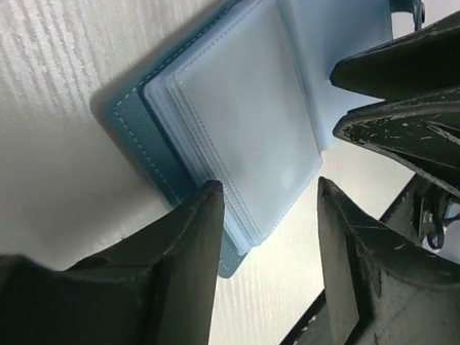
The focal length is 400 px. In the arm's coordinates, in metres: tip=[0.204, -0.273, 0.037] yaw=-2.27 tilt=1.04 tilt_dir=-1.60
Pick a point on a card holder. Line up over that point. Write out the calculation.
Card holder: at (238, 107)
Spot straight below the gripper: (237, 179)
Offset right in the image: about 0.000 m
Offset up in the image: about 0.029 m
Image right, in the arm's axes = (cos(yaw), sin(yaw)) = (cos(-2.27), sin(-2.27)) = (-0.644, -0.765)
Image up, in the arm's axes = (-sin(yaw), cos(yaw)) = (0.765, -0.644)
Move = offset right * image right + offset up * image up = 0.000 * (-0.644, -0.765) + 0.029 * (0.765, -0.644) = (0.022, -0.019) m
Target = tip + move = (0.204, -0.273) + (0.022, -0.019) = (0.226, -0.292) m
Length of the move = sqrt(0.022^2 + (-0.019)^2) = 0.029 m
Lined up before moving (within 0.02 m)? 0.029 >= 0.02, so no
